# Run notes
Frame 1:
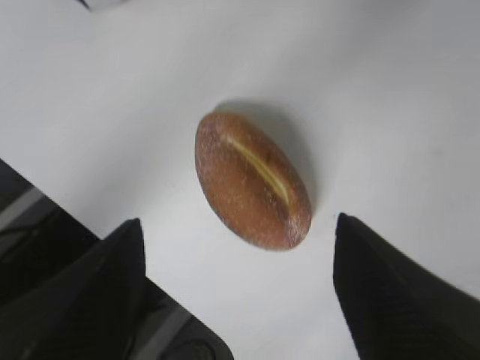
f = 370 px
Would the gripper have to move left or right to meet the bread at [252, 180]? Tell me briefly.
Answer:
Right, as far as I can tell.
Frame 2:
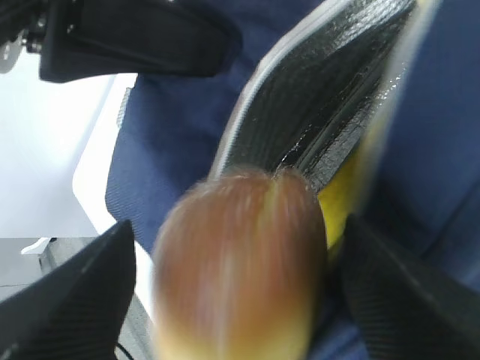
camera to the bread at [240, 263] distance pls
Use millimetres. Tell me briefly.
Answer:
Somewhere near 101 mm.
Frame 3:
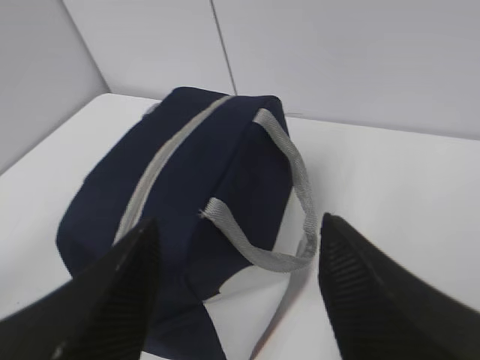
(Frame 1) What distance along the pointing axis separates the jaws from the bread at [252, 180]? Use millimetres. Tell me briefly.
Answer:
112 mm from the fingertips.
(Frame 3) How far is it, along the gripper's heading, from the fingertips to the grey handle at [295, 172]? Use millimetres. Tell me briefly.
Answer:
226 mm along the approach axis.
